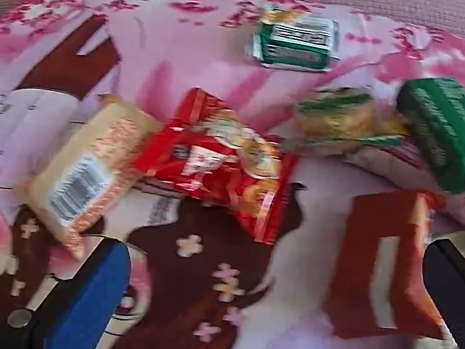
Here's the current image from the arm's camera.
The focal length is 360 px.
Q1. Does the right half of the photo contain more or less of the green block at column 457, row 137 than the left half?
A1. More.

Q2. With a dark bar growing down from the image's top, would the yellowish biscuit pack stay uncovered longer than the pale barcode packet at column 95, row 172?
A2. No.

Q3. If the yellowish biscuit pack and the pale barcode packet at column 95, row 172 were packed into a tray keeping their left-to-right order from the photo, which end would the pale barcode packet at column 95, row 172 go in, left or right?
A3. Left.

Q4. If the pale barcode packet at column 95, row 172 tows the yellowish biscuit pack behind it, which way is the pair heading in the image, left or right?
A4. Left.

